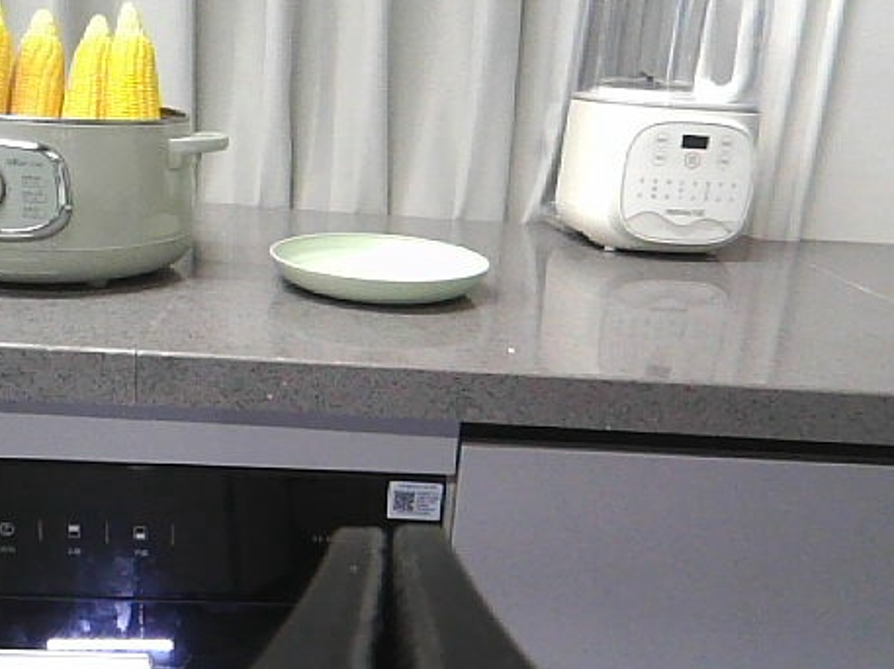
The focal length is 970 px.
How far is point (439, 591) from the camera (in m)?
0.098
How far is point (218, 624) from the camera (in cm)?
73.7
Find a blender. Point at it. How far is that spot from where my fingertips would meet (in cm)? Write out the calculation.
Where the fingertips would meet: at (393, 598), depth ~ 12.0 cm
Blender: at (671, 83), depth ~ 111.5 cm
Ahead = object depth - fingertip depth = 111.5 - 12.0 = 99.5 cm
Right of the fingertips ~ 31.9 cm
Down from the fingertips ~ -34.5 cm
Straight-line distance = sqrt(ahead**2 + right**2 + down**2) = sqrt(99.5**2 + 31.9**2 + (-34.5)**2) = 110.0 cm
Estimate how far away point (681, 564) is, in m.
0.730
